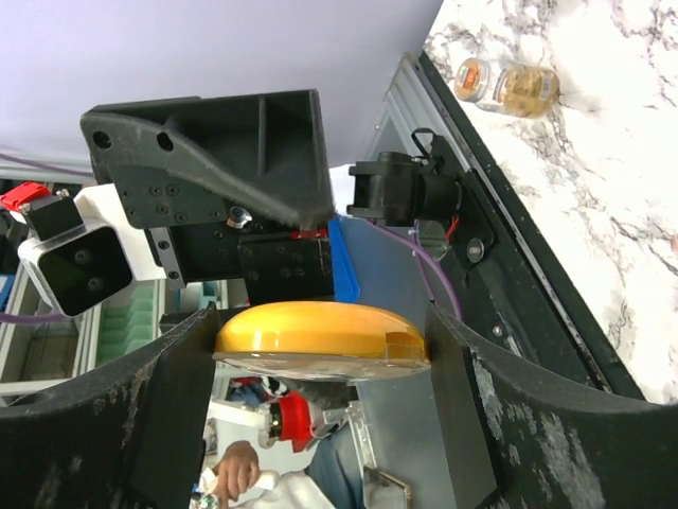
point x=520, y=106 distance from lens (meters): 0.42
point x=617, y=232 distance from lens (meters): 0.36
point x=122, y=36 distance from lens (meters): 0.58
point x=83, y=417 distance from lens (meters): 0.07
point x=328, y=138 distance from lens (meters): 0.80
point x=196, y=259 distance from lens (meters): 0.24
